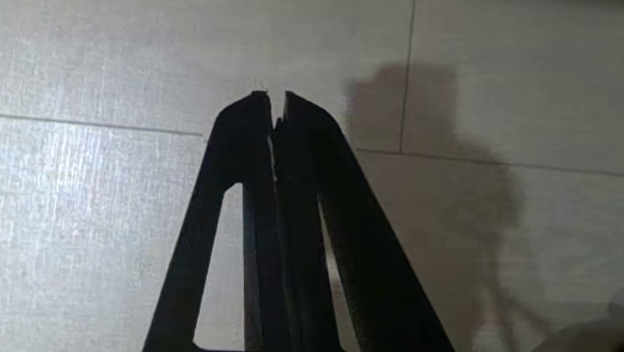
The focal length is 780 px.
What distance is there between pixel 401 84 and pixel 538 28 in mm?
111

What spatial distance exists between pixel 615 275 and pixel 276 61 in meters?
0.299

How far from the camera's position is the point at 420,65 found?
0.590 meters

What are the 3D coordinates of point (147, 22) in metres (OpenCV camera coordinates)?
(-0.121, -0.113, 0.558)

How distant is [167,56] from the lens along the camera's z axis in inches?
22.11

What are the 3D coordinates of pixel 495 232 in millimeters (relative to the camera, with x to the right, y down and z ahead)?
(133, 41, 604)

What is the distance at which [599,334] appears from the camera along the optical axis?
0.618 metres

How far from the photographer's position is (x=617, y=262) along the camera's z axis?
2.027ft

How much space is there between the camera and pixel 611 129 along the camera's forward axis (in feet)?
2.011

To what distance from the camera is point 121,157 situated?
55.9cm

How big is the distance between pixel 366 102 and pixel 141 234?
0.629 ft

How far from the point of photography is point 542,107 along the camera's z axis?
0.605m

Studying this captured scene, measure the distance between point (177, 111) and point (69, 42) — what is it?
94 millimetres

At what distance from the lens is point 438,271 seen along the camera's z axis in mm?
598

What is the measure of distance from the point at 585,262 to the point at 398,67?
0.202m

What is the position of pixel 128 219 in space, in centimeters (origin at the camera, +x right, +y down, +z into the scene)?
(-13.6, 3.1, 56.2)

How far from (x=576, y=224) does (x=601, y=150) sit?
0.191 ft

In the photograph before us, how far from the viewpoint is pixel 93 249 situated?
22.00 inches
